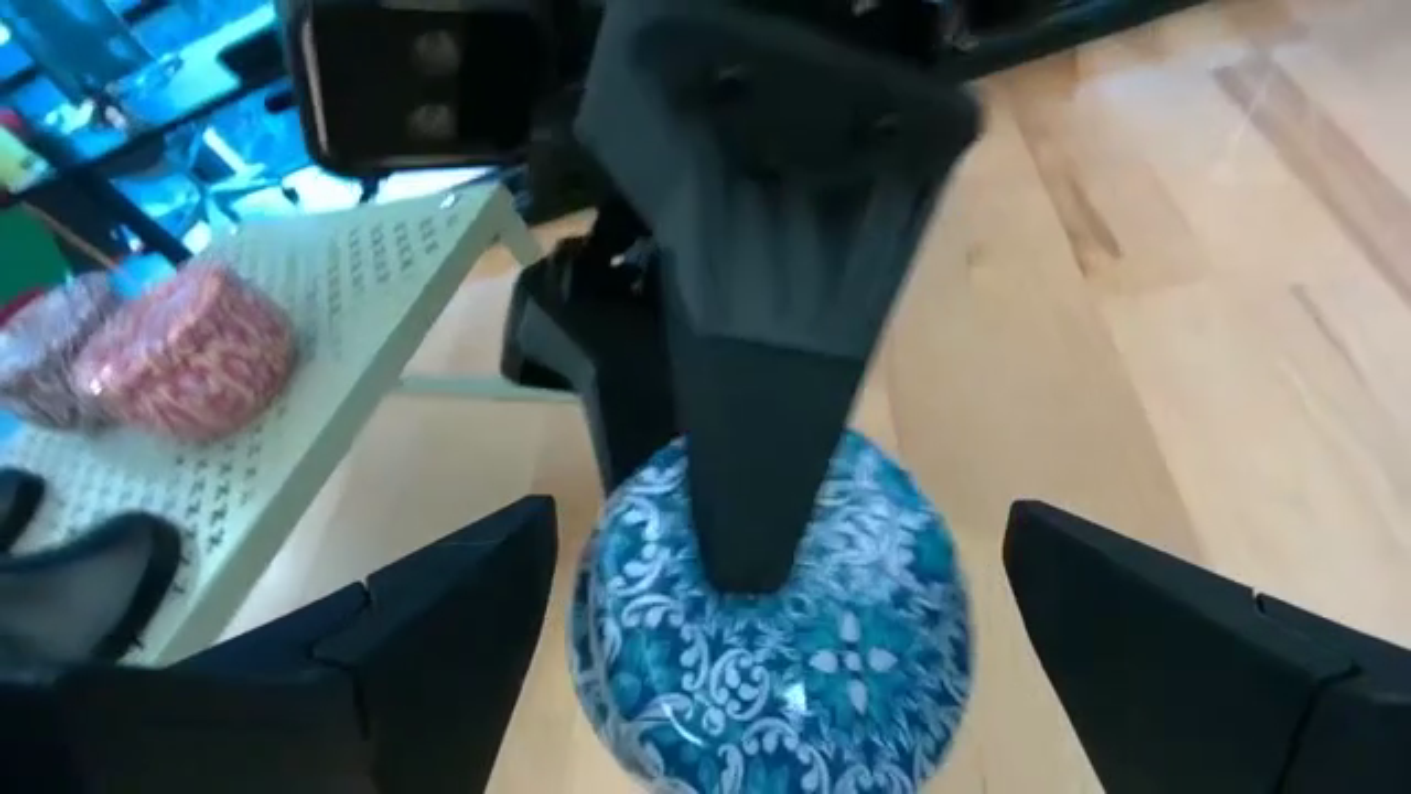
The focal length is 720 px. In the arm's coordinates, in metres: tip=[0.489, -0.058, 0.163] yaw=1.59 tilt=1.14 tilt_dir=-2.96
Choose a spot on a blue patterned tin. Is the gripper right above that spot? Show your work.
Blue patterned tin: at (770, 607)
Spot straight below the gripper: (778, 528)
Offset right in the picture ≈ -0.002 m
Offset up in the picture ≈ -0.013 m
Picture right, in the arm's axes = (cos(yaw), sin(yaw)) = (cos(1.59), sin(1.59)) = (-0.019, 1.000)
Picture up, in the arm's axes = (-sin(yaw), cos(yaw)) = (-1.000, -0.019)
Move = offset right × picture right + offset up × picture up = -0.002 × (-0.019, 1.000) + (-0.013) × (-1.000, -0.019) = (0.013, -0.002) m
Target = tip + move = (0.489, -0.058) + (0.013, -0.002) = (0.502, -0.060) m
Distance to move = √(0.013² + (-0.002)²) = 0.013 m
Lined up (within 0.02 m)? 0.013 < 0.02, so yes
